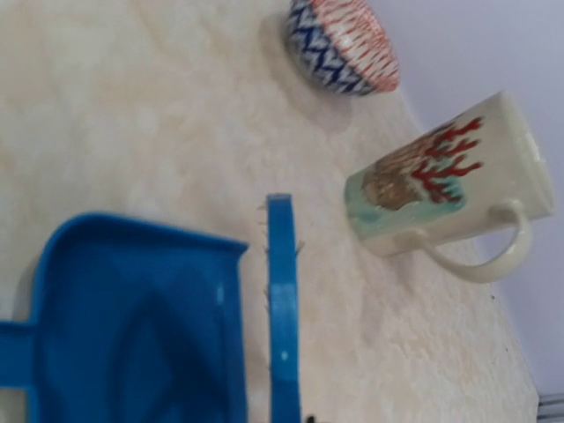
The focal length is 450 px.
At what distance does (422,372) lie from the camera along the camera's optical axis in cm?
35.1

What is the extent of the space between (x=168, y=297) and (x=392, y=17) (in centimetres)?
46.6

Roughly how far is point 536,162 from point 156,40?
0.937 feet

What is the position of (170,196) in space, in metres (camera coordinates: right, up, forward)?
(-0.055, 0.008, 0.226)

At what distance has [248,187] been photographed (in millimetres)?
271

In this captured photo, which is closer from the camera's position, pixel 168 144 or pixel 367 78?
pixel 168 144

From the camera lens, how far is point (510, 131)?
0.835 feet

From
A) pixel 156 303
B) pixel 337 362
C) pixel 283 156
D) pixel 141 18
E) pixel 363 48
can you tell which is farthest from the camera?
pixel 363 48

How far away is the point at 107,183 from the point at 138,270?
4.3 cm

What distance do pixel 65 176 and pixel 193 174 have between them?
0.242 feet

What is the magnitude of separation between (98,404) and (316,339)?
0.14 metres

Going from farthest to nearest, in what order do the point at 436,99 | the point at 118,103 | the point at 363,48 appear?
the point at 436,99
the point at 363,48
the point at 118,103

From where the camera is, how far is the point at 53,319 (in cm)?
15.9

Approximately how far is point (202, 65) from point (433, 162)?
16.5 centimetres

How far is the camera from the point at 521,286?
57.3cm

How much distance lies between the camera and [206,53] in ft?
0.94

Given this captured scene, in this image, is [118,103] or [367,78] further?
[367,78]

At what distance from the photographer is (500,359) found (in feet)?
1.63

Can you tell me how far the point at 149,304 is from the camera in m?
0.19

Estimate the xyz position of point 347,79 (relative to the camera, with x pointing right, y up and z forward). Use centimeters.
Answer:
(5.2, 9.8, 32.4)

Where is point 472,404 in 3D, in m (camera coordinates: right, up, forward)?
(0.193, -0.192, 0.404)

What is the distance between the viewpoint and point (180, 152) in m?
0.24

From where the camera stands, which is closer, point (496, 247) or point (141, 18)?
point (141, 18)
